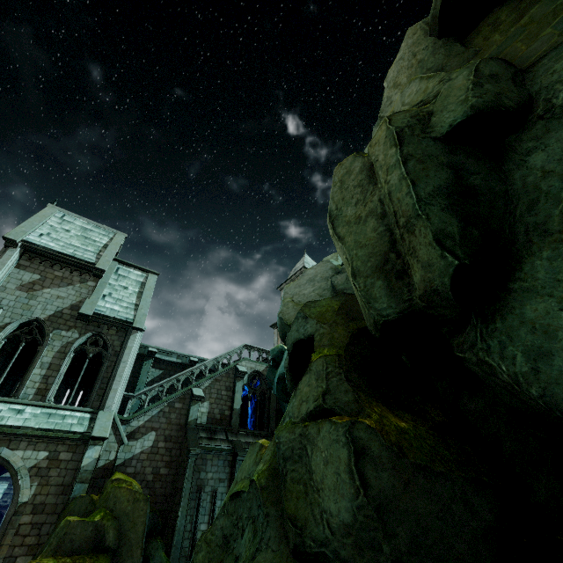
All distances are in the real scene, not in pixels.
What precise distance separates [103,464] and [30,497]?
293 centimetres

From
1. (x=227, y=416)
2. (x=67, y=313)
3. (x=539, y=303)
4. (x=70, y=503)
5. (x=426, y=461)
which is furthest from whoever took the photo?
(x=227, y=416)

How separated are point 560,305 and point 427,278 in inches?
64.6

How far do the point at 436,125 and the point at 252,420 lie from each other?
24204mm

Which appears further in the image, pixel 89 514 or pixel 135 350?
pixel 135 350

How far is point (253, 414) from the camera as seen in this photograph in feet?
79.3

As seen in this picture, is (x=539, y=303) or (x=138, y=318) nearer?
(x=539, y=303)

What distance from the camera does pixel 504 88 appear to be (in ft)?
18.0

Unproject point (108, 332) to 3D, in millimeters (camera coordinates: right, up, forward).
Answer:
(-11015, -3279, 17938)

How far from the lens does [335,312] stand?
27.2ft

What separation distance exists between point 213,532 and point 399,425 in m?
5.10

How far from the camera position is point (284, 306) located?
14.0 m

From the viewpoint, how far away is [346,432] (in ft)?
15.3

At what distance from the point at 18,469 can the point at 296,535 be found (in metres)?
15.0

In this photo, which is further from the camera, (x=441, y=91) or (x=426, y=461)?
(x=441, y=91)

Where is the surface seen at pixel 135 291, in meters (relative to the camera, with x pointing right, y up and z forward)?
(-11.11, -0.77, 21.36)

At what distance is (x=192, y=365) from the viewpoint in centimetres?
2278

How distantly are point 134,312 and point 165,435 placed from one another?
822cm

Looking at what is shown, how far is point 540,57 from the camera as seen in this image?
5.62 meters

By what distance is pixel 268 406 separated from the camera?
22406 mm

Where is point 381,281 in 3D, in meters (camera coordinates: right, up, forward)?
(2.04, 0.01, 5.74)

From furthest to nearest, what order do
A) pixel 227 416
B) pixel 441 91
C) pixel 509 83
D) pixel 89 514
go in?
1. pixel 227 416
2. pixel 89 514
3. pixel 441 91
4. pixel 509 83

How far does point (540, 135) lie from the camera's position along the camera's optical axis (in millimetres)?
4891
